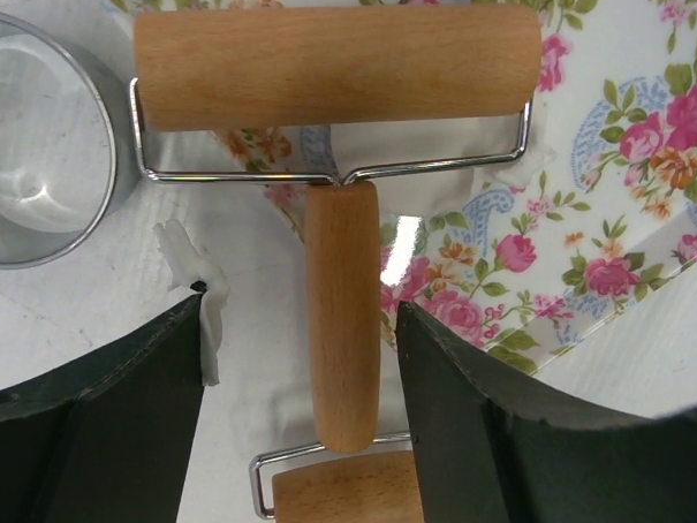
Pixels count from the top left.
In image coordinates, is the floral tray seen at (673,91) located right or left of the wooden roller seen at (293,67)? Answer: right
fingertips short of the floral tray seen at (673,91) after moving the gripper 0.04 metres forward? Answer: yes
